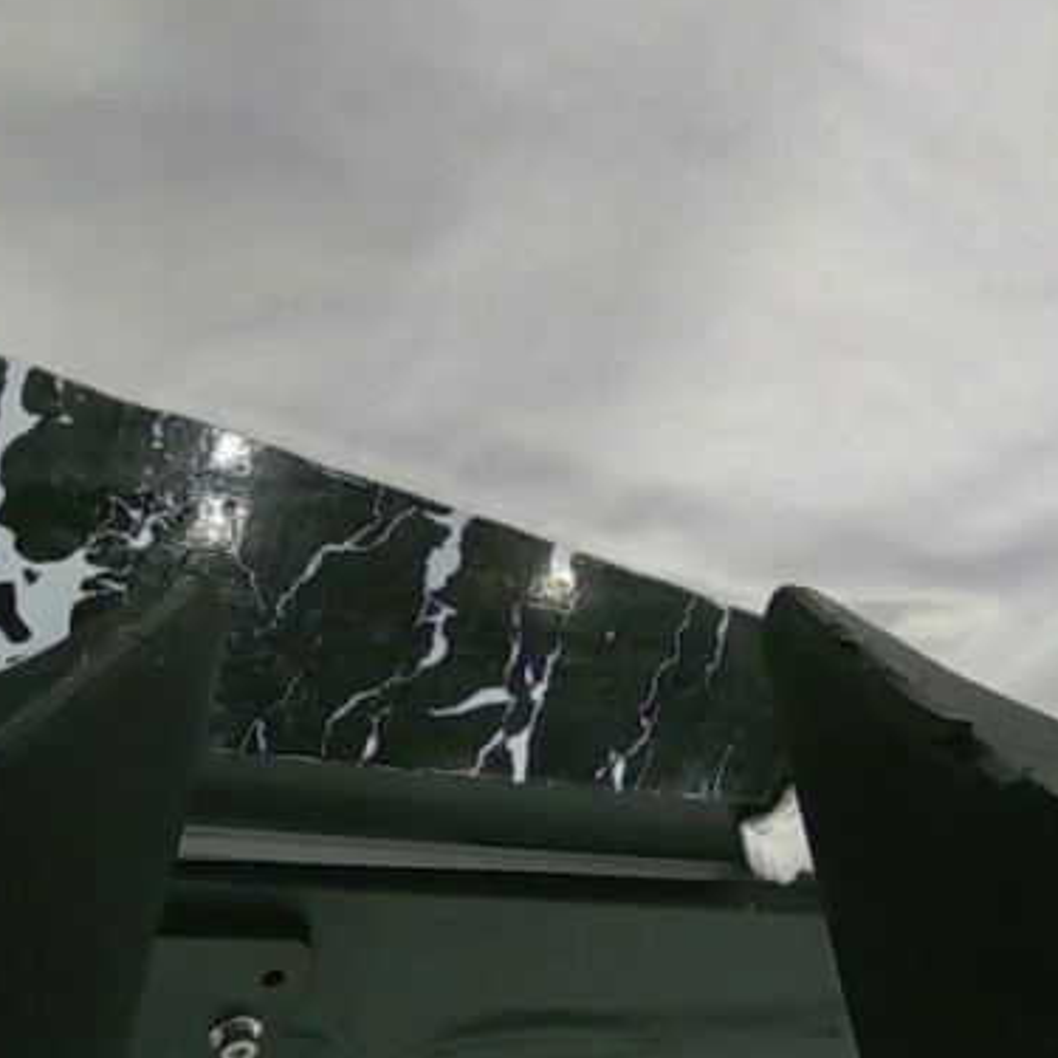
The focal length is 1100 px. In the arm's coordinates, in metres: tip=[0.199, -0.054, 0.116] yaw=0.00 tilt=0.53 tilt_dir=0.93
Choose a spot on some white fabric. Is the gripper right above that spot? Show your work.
White fabric: at (856, 184)
Going straight down, the gripper lands at: (339, 349)
Gap right in the picture: about 0.126 m
Gap up in the picture: about 0.028 m
Picture right, in the arm's axes = (cos(yaw), sin(yaw)) = (cos(0.00), sin(0.00)) = (1.000, 0.000)
Picture up, in the arm's axes = (-sin(yaw), cos(yaw)) = (0.000, 1.000)
Move = gap right * picture right + gap up * picture up = 0.126 * (1.000, 0.000) + 0.028 * (0.000, 1.000) = (0.126, 0.028) m
Goal = tip + move = (0.199, -0.054) + (0.126, 0.028) = (0.325, -0.026) m
Length of the move = sqrt(0.126^2 + 0.028^2) = 0.129 m
Lined up (within 0.02 m)? 0.129 >= 0.02, so no
